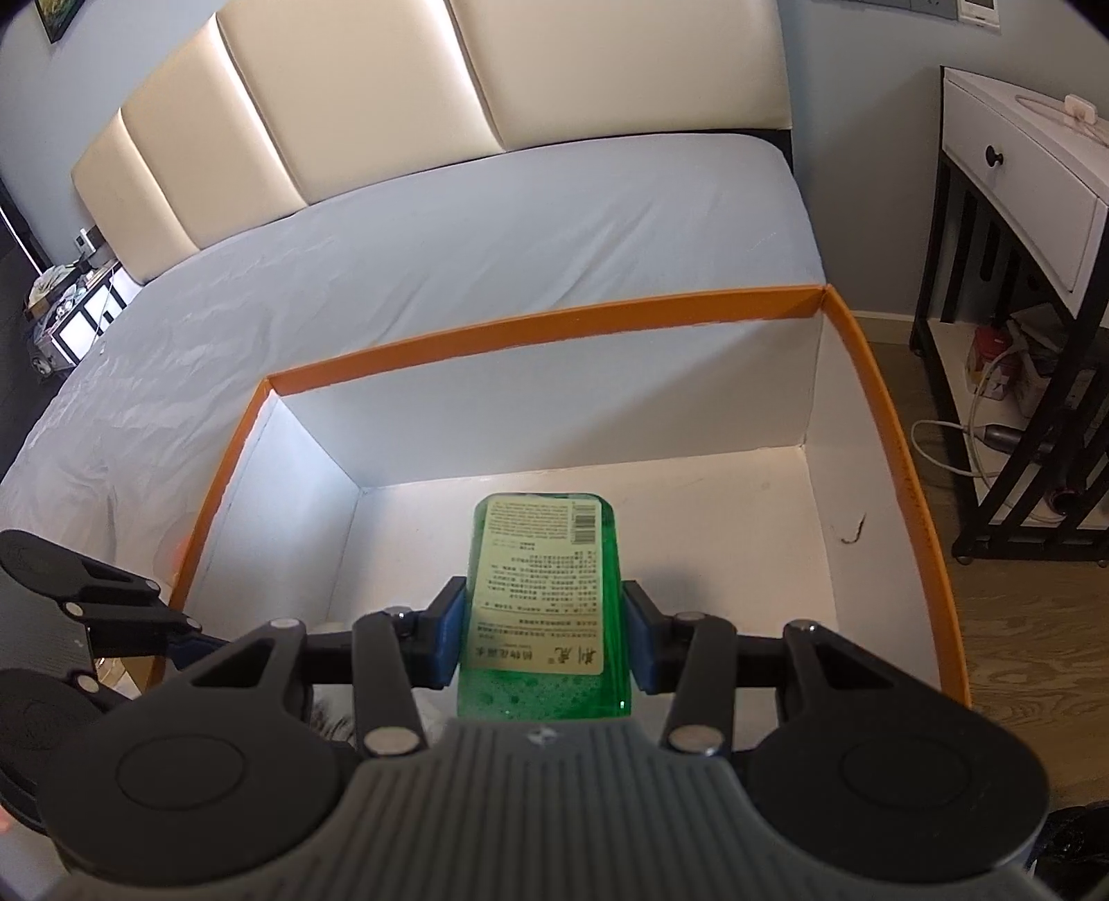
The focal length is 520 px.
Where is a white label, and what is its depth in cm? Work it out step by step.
Pixel: (545, 595)
Endpoints: (475, 582), (601, 586)
Apparent size = √((601 - 475)² + (586 - 582)²) = 126 px
Actual size ≈ 3.3 cm
Distance from the camera = focal length · actual size / apparent size = 520 · 3.3 / 126 = 13.6 cm
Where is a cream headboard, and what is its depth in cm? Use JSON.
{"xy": [415, 104], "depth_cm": 71.0}
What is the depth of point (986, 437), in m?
0.60
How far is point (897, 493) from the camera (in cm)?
14.9
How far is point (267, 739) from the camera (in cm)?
5.2
